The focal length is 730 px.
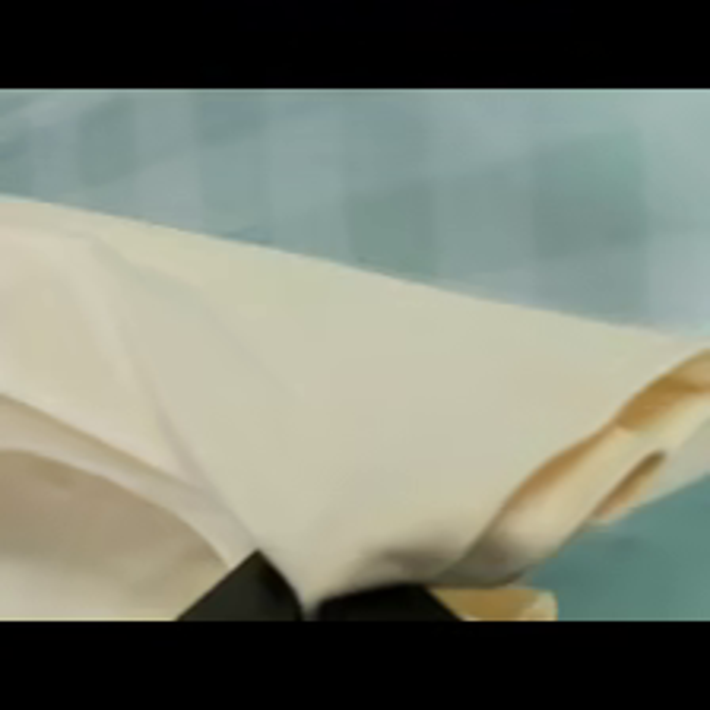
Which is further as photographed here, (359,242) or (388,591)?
(359,242)

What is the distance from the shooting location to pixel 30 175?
42.4cm

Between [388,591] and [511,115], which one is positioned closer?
[388,591]

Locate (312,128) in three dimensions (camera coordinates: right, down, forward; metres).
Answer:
(0.002, -0.121, 0.331)

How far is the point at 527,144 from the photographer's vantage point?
0.285 m

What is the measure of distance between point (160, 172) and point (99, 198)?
1.74 inches

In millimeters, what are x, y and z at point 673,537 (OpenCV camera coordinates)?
(133, 52, 265)

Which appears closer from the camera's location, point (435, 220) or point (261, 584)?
point (261, 584)

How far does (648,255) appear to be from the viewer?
0.265 metres

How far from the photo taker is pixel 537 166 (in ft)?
0.929

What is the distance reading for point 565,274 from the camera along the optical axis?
280 millimetres

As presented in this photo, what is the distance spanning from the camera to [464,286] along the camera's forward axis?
30.0cm

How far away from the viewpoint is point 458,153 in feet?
0.978

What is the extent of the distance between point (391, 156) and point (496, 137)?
45mm

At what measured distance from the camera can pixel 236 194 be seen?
0.354m

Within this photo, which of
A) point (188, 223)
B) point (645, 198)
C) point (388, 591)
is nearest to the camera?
point (388, 591)

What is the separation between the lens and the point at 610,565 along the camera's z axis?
0.908ft

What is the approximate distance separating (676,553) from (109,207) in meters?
0.318

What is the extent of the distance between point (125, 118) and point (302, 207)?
0.123 m

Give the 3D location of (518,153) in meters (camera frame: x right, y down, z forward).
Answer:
(0.083, -0.095, 0.286)

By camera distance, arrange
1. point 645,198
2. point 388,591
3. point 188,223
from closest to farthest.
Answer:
point 388,591
point 645,198
point 188,223

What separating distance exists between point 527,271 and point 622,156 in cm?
5.2

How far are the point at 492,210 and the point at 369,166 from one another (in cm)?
6.0
